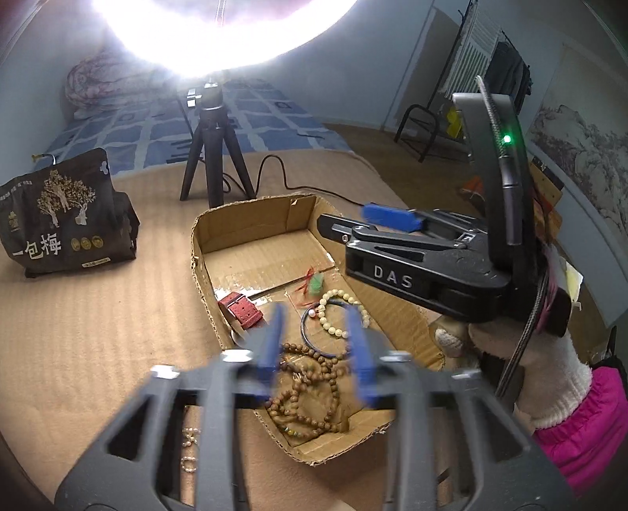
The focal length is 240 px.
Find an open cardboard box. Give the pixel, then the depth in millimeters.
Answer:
(203, 236), 260 millimeters

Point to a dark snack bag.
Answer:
(65, 220)

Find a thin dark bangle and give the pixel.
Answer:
(309, 343)

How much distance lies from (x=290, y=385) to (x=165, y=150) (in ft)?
1.736

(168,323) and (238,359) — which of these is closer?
(238,359)

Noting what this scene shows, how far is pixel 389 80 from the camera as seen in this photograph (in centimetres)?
148.5

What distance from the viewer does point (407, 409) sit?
54 mm

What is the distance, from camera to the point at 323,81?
135.0cm

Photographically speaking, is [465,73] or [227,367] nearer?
[227,367]

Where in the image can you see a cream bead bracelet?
(333, 315)

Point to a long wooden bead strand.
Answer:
[310,394]

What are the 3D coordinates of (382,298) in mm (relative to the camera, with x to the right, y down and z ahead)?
(76, 48, 259)

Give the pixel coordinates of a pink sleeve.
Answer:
[593,423]

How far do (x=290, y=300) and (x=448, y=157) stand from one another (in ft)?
7.536

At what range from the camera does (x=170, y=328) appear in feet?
0.694

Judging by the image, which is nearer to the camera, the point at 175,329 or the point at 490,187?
the point at 490,187

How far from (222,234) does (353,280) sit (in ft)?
0.552

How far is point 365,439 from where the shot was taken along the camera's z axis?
13.2 centimetres

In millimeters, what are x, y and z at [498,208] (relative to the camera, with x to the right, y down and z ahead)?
(75, -18, 76)

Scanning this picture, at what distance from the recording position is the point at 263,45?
0.163 metres

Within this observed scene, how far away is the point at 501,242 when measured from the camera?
7.9cm

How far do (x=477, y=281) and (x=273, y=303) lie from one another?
0.698ft

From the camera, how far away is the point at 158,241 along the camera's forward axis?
0.275 meters
